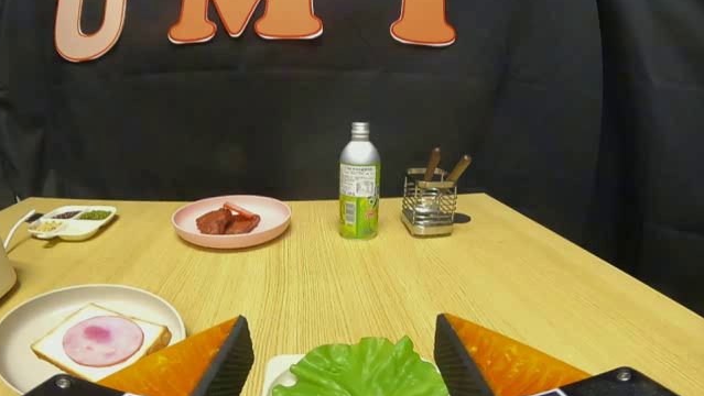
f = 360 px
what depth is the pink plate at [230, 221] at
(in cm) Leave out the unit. 58
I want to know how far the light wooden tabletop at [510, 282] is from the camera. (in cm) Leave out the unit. 42
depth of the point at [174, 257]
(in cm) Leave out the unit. 48
